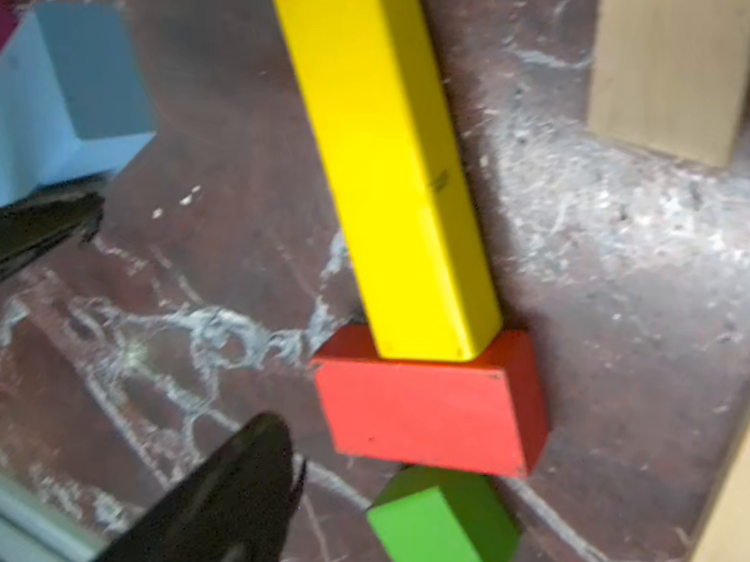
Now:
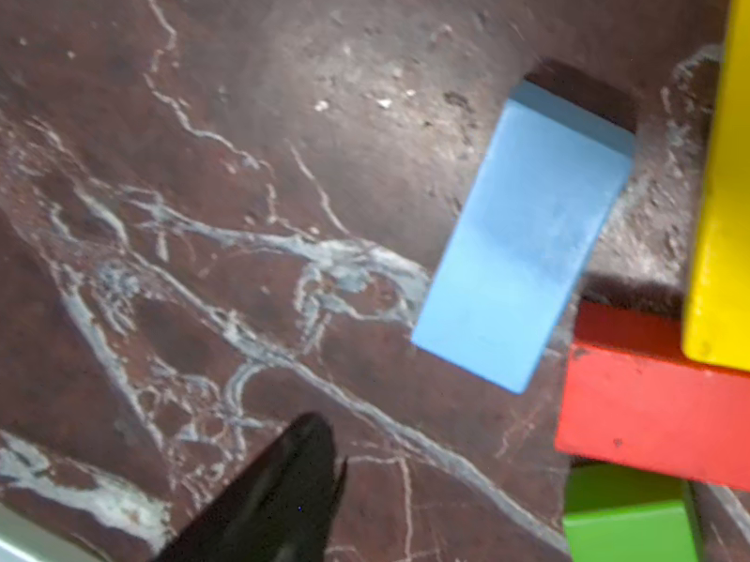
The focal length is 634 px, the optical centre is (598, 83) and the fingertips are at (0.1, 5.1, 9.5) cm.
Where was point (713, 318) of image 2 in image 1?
[382, 319]
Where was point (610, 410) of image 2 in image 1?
[356, 411]
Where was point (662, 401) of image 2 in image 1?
[383, 397]
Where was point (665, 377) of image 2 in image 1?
[374, 376]
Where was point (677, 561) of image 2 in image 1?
[456, 545]
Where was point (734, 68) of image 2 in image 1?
[312, 112]
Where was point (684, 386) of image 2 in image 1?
[390, 381]
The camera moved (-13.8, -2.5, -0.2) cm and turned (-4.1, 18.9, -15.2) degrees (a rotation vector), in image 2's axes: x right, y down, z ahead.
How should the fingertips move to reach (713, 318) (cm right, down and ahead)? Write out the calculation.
Match in image 1: (382, 319)
Lens distortion: small
With the camera's turn undone = (382, 319) rotated by (4.1, -18.9, 15.2) degrees = (55, 205)
Disparity in x = 55 - 713 = -658 px
Pixels from centre = 55 - 598 = -543 px
Depth = (focal length * move right - pixels from centre * move ahead) / disparity = (634 * (-13.8) - (-543) * (-0.2)) / (-658) = (-8749.2 - 108.6) / (-658) = -8857.8 / (-658) = 13.5 cm
Right of the camera ~ 2.5 cm
Down from the camera ~ 4.7 cm
From the fingertips = (right, down, depth) - fingertips = (2.5, 4.7, 13.5) - (0.1, 5.1, 9.5) = (2.4, -0.4, 4.0) cm
Is that point where the fingertips would close? no
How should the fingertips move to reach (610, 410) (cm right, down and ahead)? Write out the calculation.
Match in image 1: (356, 411)
Lens distortion: small
With the camera's turn undone = (356, 411) rotated by (4.1, -18.9, 15.2) degrees = (-10, 305)
Disparity in x = -10 - 610 = -620 px
Pixels from centre = -10 - 598 = -608 px
Depth = (focal length * move right - pixels from centre * move ahead) / disparity = (634 * (-13.8) - (-608) * (-0.2)) / (-620) = (-8749.2 - 121.6) / (-620) = -8870.8 / (-620) = 14.3 cm
Right of the camera ~ 0.3 cm
Down from the camera ~ 6.9 cm
From the fingertips = (right, down, depth) - fingertips = (0.3, 6.9, 14.3) - (0.1, 5.1, 9.5) = (0.2, 1.8, 4.8) cm
Is that point where the fingertips would close? no
